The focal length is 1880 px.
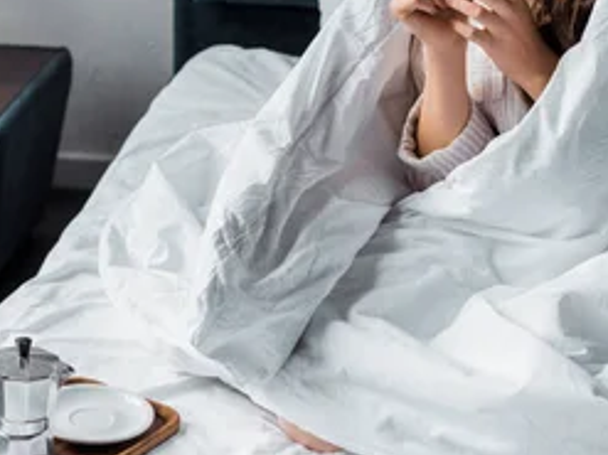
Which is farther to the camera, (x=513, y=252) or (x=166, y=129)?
(x=166, y=129)

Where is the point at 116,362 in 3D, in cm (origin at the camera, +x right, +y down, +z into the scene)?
(-21, 15, 214)

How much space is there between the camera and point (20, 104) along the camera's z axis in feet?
10.5

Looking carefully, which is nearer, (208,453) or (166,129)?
(208,453)

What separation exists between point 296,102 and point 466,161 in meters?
0.21

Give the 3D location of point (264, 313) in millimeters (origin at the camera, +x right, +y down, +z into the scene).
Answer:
(-42, 92, 2017)

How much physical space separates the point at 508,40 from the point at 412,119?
25 centimetres

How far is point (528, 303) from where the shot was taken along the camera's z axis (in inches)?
77.3

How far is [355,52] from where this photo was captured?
219cm

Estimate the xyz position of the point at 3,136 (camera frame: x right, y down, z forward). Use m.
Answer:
(-0.49, -0.15, 3.08)

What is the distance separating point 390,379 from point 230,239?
0.85 feet

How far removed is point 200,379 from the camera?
6.92 ft

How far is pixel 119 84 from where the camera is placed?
371cm

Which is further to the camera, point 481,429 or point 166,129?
point 166,129

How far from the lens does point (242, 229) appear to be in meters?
2.07

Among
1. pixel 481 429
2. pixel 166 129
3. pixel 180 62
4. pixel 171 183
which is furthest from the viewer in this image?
pixel 180 62

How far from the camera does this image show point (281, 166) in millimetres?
2134

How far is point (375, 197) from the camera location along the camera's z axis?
221 centimetres

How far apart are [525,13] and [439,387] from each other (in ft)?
1.39

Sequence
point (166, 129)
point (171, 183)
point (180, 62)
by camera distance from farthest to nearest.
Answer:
point (180, 62), point (166, 129), point (171, 183)

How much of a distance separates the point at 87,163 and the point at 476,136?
1732 millimetres

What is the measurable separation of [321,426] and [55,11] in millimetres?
1896

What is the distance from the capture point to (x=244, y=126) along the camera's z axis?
2.42 m
